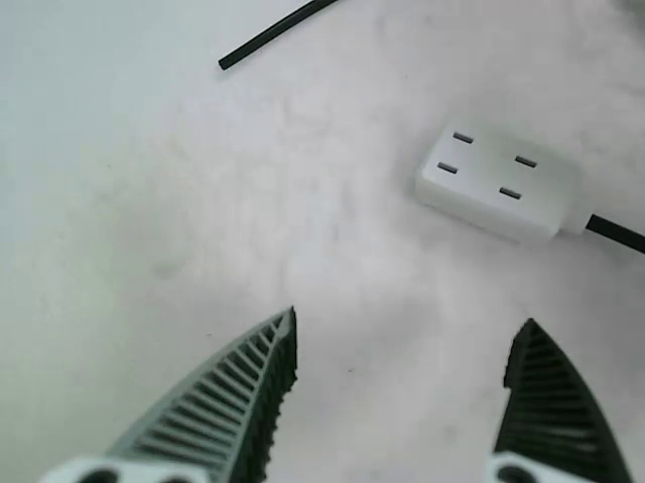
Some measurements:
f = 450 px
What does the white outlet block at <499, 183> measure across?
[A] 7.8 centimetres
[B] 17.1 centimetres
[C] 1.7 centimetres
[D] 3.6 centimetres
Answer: [D] 3.6 centimetres
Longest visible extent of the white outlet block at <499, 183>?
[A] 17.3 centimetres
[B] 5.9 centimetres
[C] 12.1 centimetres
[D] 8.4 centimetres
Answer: [B] 5.9 centimetres
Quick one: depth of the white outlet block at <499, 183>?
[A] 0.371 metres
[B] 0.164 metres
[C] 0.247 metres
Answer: [B] 0.164 metres
